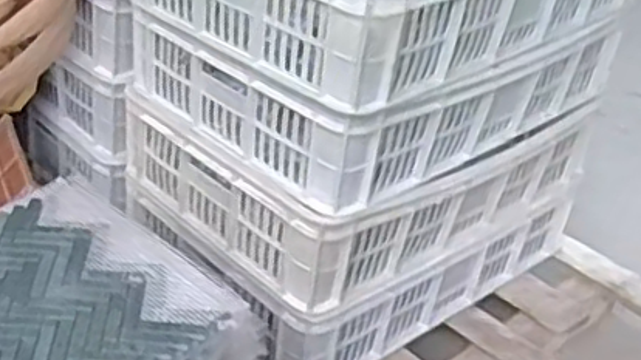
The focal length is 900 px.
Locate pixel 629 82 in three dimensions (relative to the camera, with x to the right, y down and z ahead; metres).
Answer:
(0.773, -0.258, 2.460)

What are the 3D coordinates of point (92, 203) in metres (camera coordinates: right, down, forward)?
(-0.279, 0.030, 1.080)

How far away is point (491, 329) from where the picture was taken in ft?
4.63

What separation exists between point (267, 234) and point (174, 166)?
0.20m

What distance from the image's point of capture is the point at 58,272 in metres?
0.92

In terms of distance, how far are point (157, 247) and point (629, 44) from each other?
6.542 ft

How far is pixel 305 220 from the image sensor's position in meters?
1.09

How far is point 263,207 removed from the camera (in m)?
1.16

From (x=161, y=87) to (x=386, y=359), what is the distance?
0.50m

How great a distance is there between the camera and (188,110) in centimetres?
119.9

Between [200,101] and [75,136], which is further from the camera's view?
[75,136]

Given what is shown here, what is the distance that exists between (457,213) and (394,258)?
0.12 meters

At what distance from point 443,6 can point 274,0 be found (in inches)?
7.01

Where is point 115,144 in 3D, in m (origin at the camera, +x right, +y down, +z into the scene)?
(-0.318, -0.054, 1.370)

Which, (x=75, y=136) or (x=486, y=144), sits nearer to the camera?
(x=486, y=144)

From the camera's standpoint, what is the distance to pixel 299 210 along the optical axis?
3.613 feet

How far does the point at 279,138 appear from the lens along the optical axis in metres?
1.09

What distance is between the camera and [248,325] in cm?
91.9

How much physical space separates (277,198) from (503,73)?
0.32m

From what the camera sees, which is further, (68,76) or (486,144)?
(68,76)

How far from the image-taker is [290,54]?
39.28 inches
